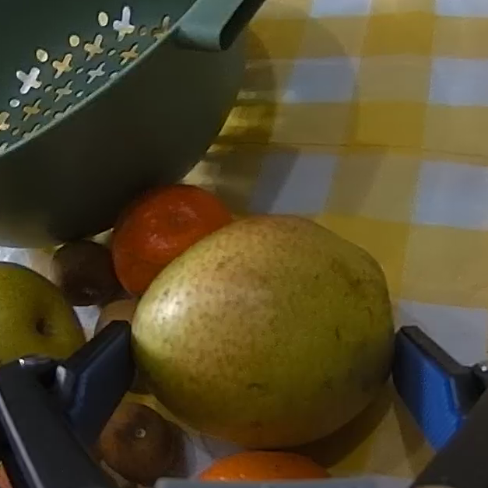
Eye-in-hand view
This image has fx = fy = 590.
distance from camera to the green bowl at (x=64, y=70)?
30.9cm

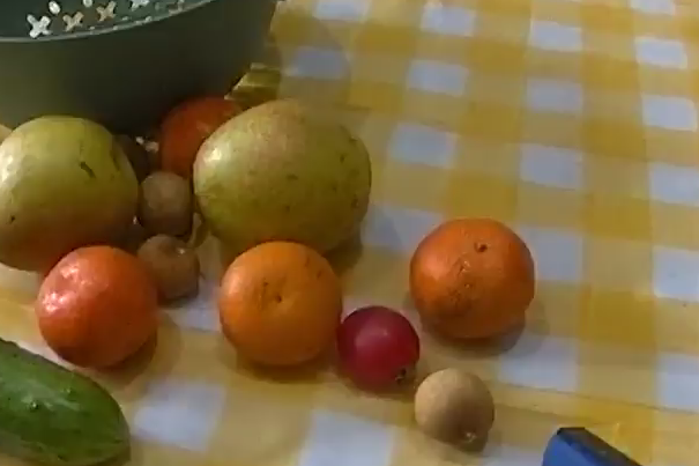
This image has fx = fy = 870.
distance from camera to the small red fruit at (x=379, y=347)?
30.1cm

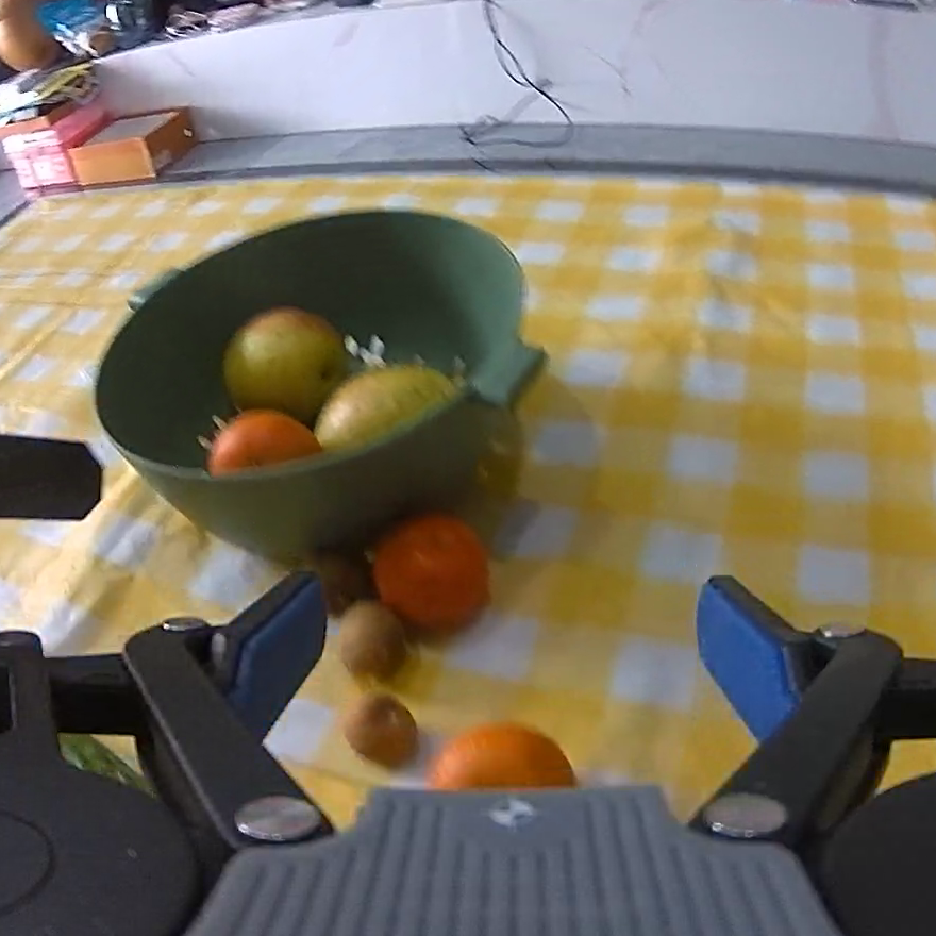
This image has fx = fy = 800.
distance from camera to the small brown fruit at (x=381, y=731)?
25.0cm

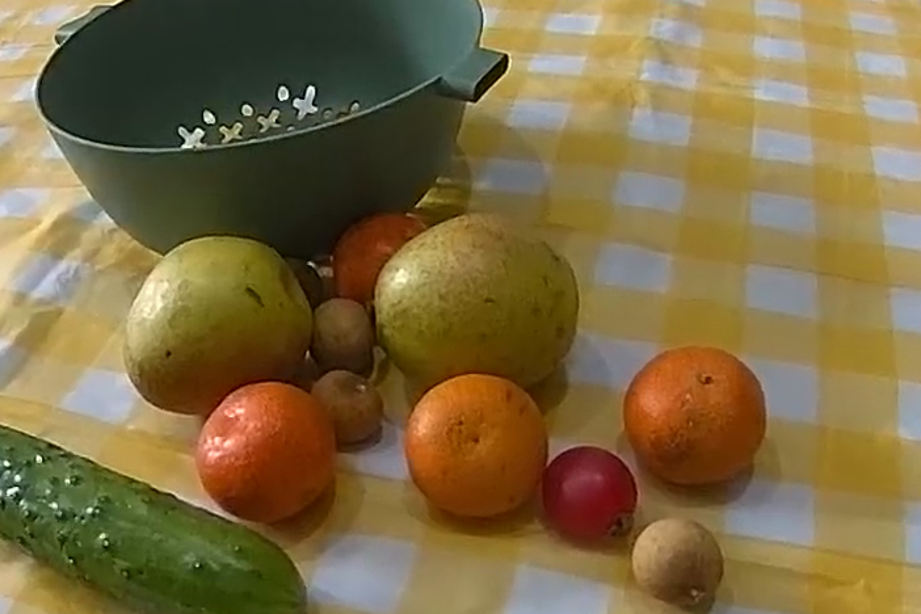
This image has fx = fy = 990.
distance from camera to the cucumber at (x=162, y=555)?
27.8cm

